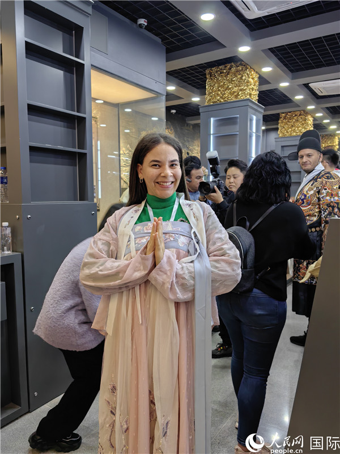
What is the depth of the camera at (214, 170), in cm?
270.0
